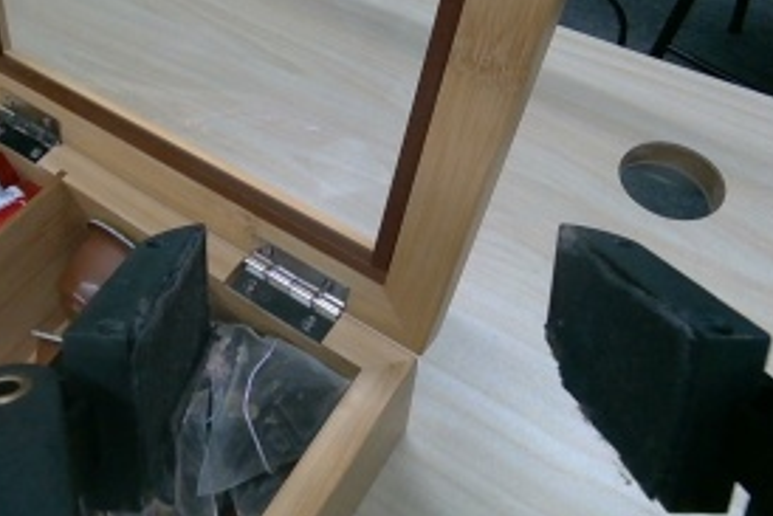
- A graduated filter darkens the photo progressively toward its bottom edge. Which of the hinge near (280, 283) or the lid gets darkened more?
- The hinge
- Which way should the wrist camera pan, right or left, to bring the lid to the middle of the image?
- Left
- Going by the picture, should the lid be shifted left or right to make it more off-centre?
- Left
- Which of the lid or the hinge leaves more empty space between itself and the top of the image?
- The hinge
